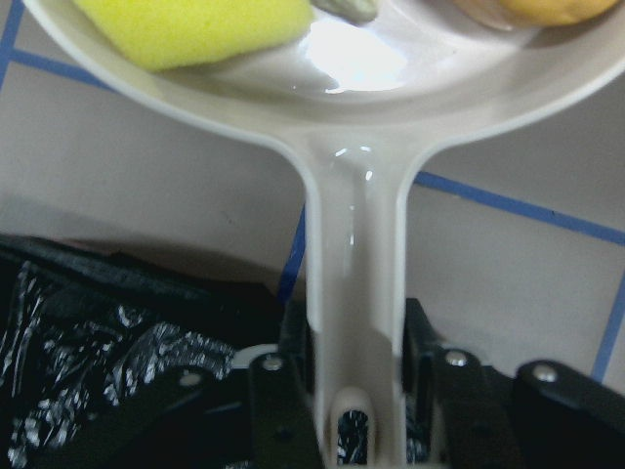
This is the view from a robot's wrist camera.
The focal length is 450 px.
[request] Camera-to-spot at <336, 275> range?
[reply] 14.4 centimetres
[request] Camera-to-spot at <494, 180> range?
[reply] 34.8 centimetres
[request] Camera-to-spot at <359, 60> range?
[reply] 17.7 centimetres
